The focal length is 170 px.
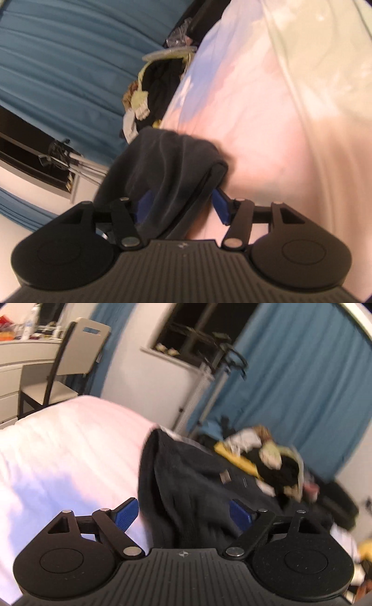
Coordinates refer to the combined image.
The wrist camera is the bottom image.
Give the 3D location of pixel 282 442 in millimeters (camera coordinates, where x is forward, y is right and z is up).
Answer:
(1433, 916, 158)

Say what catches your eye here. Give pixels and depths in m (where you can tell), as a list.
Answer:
- dark grey garment (186, 480)
- pale pink bed (70, 452): 0.274 m
- metal stand (209, 380): 1.073 m
- chair (77, 361): 0.738 m
- desk (23, 357)

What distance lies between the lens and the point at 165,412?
1.525 metres

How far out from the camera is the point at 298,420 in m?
1.312

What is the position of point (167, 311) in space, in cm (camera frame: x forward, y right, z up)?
(112.3, -14.8, 129.8)

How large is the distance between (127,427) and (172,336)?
4.563 feet

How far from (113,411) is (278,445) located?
1.462m

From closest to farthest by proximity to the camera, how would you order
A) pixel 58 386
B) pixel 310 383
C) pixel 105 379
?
pixel 58 386 → pixel 310 383 → pixel 105 379

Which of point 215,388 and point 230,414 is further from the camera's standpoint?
point 230,414

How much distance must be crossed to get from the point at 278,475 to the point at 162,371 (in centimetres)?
122.6

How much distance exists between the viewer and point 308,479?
1326 mm

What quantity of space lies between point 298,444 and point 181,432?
1.102 metres

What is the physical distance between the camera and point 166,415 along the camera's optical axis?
5.031 feet

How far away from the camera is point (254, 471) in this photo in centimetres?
105.0

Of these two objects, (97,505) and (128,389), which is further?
(128,389)

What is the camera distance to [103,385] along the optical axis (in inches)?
58.16

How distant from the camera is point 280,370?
1150 mm

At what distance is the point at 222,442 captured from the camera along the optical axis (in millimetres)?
1200
